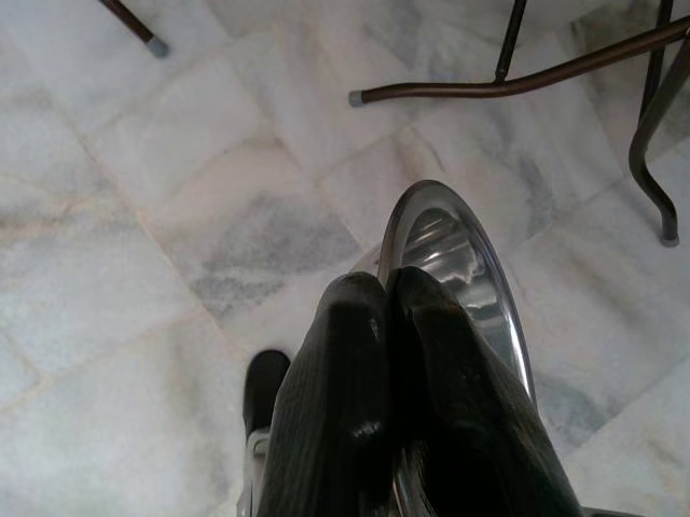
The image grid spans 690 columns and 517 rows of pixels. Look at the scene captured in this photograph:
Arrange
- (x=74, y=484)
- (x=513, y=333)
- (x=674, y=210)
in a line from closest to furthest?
(x=513, y=333), (x=74, y=484), (x=674, y=210)

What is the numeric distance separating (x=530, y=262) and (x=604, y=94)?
0.400 m

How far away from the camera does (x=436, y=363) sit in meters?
0.064

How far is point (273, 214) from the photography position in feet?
2.251

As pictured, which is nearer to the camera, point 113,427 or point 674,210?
point 113,427

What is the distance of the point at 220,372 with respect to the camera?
629mm

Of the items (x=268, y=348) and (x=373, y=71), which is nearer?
(x=268, y=348)

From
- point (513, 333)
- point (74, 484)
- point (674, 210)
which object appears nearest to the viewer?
point (513, 333)

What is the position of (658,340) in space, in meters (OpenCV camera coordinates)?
(0.554, 0.141, 0.788)

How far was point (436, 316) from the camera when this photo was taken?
71 millimetres

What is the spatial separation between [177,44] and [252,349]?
1.696 feet

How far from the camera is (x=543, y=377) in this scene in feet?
2.366

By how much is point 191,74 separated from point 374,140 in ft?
1.053

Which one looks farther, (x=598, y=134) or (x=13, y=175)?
(x=598, y=134)

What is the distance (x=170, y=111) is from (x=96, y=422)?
1.560ft

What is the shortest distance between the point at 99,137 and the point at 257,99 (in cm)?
25.0

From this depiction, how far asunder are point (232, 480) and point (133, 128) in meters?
0.549

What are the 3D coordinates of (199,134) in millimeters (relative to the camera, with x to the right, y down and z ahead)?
(-242, -205, 693)

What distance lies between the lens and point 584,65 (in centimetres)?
54.4

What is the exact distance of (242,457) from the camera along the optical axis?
2.019ft

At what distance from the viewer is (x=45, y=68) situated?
674mm

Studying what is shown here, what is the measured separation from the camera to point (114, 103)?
68.1 cm

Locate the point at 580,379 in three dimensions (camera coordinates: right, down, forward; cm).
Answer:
(38.6, 19.8, 73.5)
